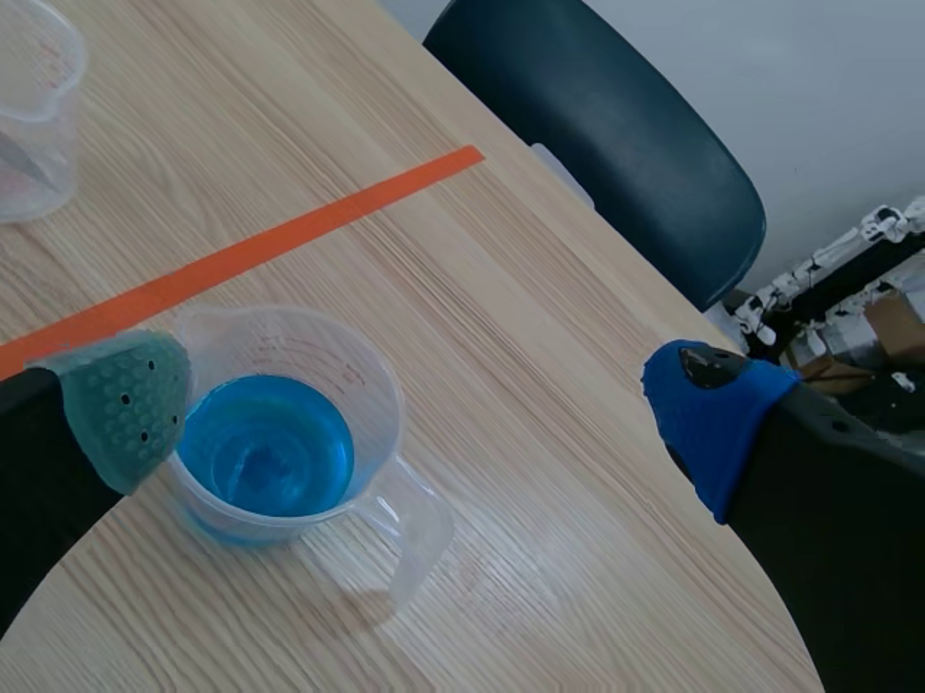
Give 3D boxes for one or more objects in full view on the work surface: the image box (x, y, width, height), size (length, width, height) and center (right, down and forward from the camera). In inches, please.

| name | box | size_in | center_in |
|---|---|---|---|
| clear plastic measuring cup | [171, 306, 283, 300] | [5.2, 3.4, 3.4] | [-2.9, 2.3, 9.8] |

